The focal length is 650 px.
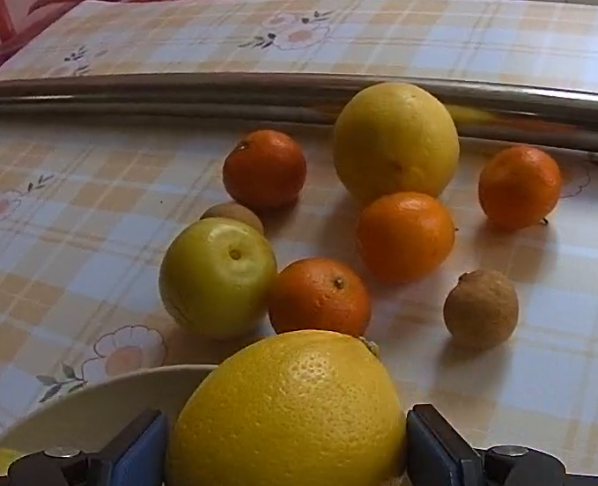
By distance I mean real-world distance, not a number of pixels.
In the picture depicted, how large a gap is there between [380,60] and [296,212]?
0.142m

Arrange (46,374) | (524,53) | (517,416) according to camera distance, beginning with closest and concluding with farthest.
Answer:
(517,416) → (46,374) → (524,53)

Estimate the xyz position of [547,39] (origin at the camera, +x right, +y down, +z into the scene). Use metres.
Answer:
(0.154, -0.128, 0.376)

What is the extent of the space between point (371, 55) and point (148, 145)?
151 mm

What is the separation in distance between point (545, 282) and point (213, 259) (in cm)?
12.9

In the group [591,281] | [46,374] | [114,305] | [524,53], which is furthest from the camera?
[524,53]

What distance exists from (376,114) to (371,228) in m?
0.049

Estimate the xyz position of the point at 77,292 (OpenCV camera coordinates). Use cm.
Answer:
(-10.8, 2.4, 31.0)

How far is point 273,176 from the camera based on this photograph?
30.2 cm

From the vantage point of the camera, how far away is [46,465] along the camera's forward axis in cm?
9.1

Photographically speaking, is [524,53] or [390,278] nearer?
[390,278]

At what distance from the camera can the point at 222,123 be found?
0.386m

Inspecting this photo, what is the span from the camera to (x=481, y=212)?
0.282 metres

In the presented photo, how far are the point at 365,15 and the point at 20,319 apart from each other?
0.311m

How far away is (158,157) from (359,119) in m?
0.153

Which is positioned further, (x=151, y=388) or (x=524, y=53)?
(x=524, y=53)

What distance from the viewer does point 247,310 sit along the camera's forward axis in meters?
0.245

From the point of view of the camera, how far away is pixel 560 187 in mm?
255

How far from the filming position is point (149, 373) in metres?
0.225

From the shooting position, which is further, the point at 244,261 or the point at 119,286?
the point at 119,286

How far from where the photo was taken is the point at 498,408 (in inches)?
8.43

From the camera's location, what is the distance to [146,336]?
279mm

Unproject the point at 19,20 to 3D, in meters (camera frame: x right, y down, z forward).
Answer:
(-0.335, -0.271, 0.715)
